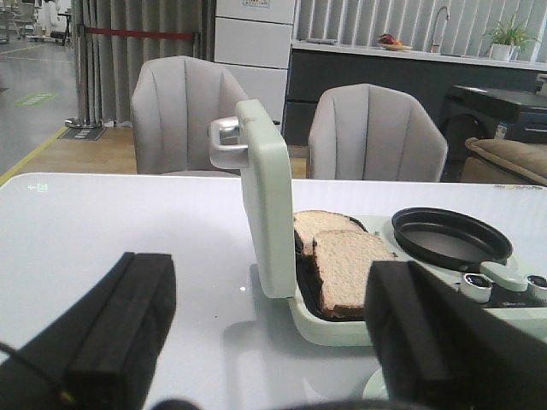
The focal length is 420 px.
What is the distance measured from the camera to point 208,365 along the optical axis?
0.441 metres

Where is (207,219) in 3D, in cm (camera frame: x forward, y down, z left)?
(74.2, 6.0, 11.9)

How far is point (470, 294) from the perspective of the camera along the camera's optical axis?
0.484 m

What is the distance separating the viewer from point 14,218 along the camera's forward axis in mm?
686

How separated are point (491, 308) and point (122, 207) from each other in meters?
0.599

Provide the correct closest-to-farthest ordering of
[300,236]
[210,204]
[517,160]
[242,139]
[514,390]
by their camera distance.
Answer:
[514,390]
[242,139]
[300,236]
[210,204]
[517,160]

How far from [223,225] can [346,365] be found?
342mm

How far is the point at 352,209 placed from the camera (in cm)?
84.7

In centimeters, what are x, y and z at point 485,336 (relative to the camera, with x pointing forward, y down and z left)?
(7.5, 2.7, -3.7)

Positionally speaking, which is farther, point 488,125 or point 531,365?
point 488,125

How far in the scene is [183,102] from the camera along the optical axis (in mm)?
1710

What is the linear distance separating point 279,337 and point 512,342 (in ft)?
1.439

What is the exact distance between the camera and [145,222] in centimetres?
71.3

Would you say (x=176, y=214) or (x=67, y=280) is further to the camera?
(x=176, y=214)

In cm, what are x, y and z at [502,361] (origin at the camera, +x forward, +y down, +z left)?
(6.9, 2.9, -3.7)

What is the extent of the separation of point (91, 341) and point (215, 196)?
2.528 feet

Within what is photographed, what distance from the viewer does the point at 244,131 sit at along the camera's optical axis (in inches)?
17.15

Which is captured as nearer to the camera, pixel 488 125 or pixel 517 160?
pixel 517 160

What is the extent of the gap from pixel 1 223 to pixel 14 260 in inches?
4.80

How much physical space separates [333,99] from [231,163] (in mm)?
1090

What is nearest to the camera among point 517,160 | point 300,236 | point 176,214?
point 300,236

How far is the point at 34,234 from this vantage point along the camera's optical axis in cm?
64.5

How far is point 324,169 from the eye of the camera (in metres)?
1.392
